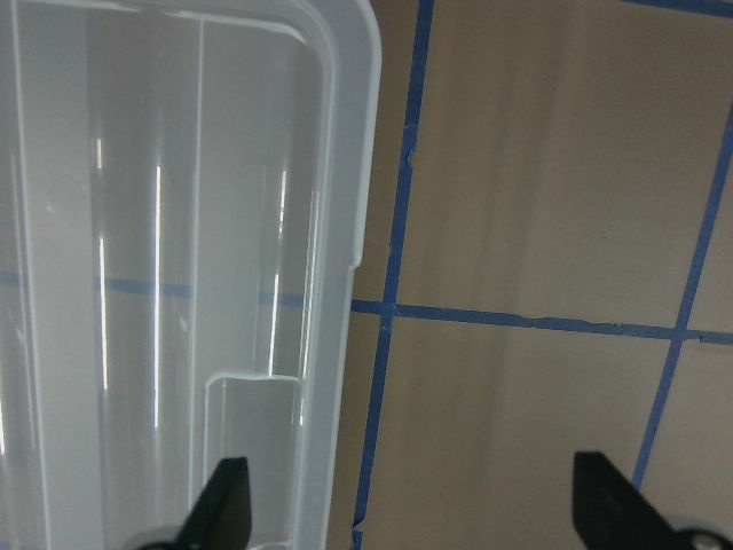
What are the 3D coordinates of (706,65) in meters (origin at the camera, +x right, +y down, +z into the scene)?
(0.238, -0.148, 0.374)

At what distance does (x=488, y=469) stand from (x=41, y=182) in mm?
410

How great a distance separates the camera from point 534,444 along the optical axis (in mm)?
451

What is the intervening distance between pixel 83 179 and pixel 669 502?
0.553 m

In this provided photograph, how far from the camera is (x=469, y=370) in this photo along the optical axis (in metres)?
0.428

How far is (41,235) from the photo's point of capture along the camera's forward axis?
1.231ft

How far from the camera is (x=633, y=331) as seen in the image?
429mm

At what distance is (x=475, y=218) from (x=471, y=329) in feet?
0.289

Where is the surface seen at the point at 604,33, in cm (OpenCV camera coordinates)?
(16.1, -16.5, 36.4)

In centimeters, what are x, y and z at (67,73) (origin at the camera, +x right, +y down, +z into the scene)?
(-19.8, -13.2, 34.8)

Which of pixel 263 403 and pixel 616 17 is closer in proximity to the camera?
pixel 616 17

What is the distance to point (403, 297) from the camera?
407mm

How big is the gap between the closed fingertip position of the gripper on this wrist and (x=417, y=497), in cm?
32.9

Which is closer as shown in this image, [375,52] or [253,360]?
[375,52]

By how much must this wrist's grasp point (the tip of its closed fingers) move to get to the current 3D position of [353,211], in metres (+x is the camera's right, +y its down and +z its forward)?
(-0.019, -0.087, 0.088)

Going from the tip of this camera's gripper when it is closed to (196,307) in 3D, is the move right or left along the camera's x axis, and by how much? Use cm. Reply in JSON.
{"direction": "left", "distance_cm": 14.1}

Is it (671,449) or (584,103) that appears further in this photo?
(671,449)

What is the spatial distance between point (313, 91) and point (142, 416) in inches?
11.07

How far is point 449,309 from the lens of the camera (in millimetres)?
413

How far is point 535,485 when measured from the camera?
46.3cm

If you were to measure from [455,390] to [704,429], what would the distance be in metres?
0.227

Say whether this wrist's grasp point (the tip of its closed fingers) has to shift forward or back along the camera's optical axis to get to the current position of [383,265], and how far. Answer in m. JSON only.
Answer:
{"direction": "forward", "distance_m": 0.239}

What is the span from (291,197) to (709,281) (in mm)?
333

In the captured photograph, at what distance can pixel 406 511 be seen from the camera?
462 mm

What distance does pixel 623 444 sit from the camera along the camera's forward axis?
458 mm

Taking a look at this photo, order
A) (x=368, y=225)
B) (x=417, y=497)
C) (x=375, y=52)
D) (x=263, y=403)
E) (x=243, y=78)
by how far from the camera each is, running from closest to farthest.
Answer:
1. (x=375, y=52)
2. (x=243, y=78)
3. (x=368, y=225)
4. (x=263, y=403)
5. (x=417, y=497)

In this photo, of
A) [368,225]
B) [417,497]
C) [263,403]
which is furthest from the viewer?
[417,497]
